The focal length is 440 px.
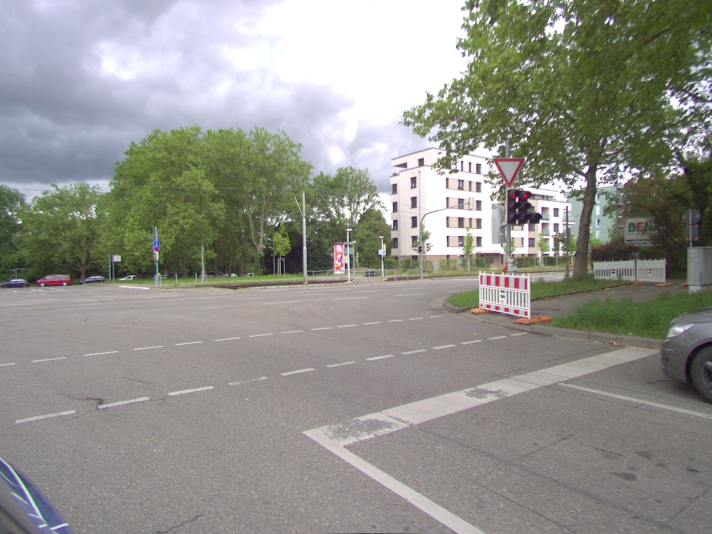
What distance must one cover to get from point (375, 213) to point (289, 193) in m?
12.9

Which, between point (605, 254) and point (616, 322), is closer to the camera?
point (616, 322)

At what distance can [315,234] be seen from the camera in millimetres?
60908

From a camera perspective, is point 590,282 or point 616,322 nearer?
point 616,322

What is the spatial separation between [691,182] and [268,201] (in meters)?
51.6

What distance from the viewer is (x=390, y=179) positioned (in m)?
72.5

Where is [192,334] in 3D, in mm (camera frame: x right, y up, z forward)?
(-3451, -1390, 9613)

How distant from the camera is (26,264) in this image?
252 ft

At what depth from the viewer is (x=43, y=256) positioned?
7498 cm

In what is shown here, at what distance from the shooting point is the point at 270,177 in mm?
58010

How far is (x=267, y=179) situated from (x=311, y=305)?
147 feet

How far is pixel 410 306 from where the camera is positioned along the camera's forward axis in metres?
14.5

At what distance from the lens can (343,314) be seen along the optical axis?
12.7 meters

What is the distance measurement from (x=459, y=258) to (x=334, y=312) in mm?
53790

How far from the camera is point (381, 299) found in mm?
17312

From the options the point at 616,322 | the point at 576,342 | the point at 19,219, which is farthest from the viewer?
the point at 19,219

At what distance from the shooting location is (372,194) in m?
63.1

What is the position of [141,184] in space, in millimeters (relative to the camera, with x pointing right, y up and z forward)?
(-26728, 10044, 56705)

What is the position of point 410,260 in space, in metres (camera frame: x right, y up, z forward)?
(7.45, 0.89, 59.95)

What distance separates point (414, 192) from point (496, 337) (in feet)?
193

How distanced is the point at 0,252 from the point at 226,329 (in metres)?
86.9

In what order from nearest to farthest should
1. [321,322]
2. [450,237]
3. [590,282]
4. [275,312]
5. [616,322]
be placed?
[616,322], [321,322], [275,312], [590,282], [450,237]
